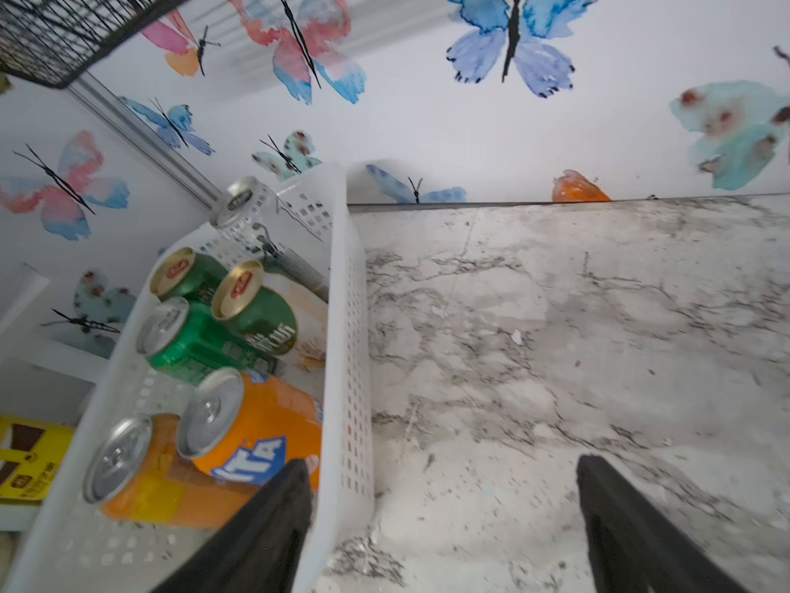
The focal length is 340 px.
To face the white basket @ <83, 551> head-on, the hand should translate 27.4 cm to the left and 20.0 cm down.
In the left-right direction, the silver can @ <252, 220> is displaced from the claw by 15.5 cm to the left.
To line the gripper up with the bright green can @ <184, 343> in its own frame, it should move 21.1 cm to the left and 7.9 cm down.
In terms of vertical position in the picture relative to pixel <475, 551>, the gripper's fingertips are further up.
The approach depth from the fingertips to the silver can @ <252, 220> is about 21.3 cm.
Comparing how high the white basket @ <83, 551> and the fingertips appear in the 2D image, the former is lower.
